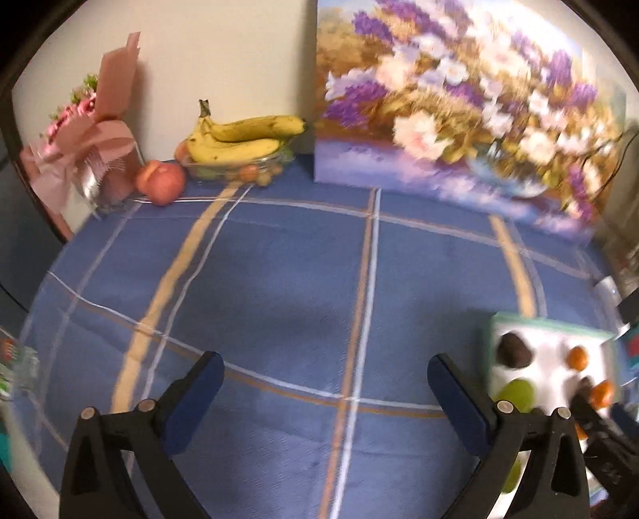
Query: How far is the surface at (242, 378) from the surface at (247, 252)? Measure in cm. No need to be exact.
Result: 15 centimetres
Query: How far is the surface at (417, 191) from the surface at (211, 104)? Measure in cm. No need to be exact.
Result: 40 centimetres
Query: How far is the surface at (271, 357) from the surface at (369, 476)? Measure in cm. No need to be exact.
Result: 14 centimetres
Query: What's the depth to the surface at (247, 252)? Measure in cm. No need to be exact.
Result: Roughly 28 centimetres.
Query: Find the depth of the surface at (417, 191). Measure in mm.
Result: I'd say 335 millimetres.
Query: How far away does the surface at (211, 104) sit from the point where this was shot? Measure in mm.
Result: That's 335 millimetres.
